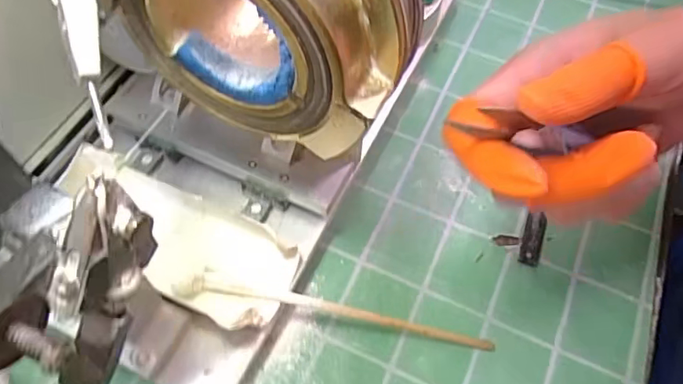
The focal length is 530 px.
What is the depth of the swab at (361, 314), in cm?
27.5
